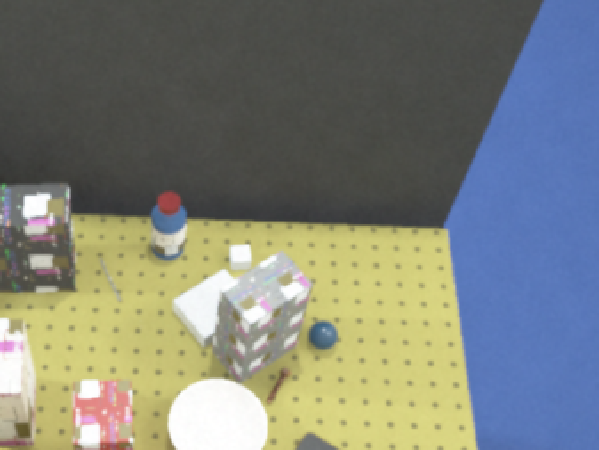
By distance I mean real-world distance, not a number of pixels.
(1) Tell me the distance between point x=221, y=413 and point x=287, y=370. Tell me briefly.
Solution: Point x=221, y=413 and point x=287, y=370 sit about 11 cm from each other.
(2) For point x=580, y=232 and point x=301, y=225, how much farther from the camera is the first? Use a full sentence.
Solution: The depth of point x=580, y=232 minus the depth of point x=301, y=225 comes out to 102 cm.
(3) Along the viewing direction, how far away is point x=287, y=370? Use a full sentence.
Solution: Relative to the camera, point x=287, y=370 sits at a depth of 136 cm.
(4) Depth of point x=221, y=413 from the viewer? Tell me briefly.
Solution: Point x=221, y=413 appears at a camera distance of 132 cm.
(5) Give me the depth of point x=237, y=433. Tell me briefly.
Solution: The z-distance from the camera to point x=237, y=433 is 130 cm.
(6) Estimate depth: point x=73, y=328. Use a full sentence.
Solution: From where the picture was taken, point x=73, y=328 is about 136 cm away.
